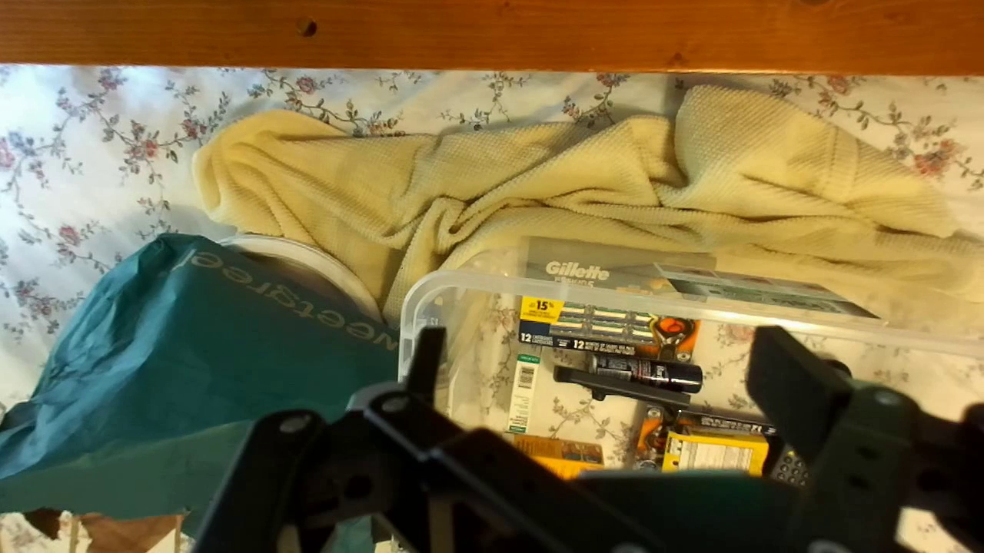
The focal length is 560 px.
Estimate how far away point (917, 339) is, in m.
0.357
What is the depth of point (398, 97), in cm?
59.1
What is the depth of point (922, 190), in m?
0.536
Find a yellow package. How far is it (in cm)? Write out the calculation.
Position in the image: (702, 450)
Edge pixels: (666, 448), (767, 453)
Apparent size = √((767 - 666)² + (453 - 448)²) = 101 px
Real size ≈ 11.7 cm
Distance from the camera = focal length × real size / apparent size = 560 × 11.7 / 101 = 64.9 cm
